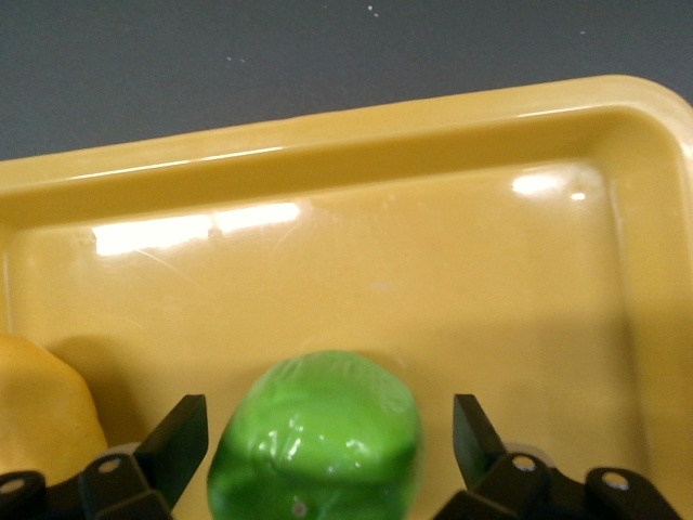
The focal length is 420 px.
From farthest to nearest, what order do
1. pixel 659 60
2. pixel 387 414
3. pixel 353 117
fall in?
pixel 659 60, pixel 353 117, pixel 387 414

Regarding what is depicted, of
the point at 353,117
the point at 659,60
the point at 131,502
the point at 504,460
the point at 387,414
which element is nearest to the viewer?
the point at 131,502

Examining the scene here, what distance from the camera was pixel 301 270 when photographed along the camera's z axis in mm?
192

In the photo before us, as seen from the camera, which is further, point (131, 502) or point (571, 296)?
point (571, 296)

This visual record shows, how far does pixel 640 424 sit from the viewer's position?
179mm

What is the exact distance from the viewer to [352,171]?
18.3 cm

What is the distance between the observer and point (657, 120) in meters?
0.157

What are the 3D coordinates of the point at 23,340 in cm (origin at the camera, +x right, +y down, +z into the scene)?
(-12.8, 3.1, 16.3)

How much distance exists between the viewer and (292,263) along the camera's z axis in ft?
0.632

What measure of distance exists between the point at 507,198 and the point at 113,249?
18.5 centimetres

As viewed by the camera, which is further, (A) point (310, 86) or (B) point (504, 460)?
(A) point (310, 86)

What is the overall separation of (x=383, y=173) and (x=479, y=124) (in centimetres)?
4.5

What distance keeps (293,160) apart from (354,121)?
0.096 ft

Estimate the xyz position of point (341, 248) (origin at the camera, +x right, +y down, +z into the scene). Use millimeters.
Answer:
(-3, -6, 191)

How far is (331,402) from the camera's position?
13.1cm

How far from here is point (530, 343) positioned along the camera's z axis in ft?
0.604

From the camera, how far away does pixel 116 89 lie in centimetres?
20.4

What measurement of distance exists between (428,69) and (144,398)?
202 mm

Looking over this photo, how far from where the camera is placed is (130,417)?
0.195 meters

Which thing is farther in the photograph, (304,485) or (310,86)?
(310,86)

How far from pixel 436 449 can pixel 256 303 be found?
0.104 meters

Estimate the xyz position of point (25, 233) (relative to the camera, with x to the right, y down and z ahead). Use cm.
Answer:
(-15.6, -1.4, 20.0)

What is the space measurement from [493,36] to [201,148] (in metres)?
0.141
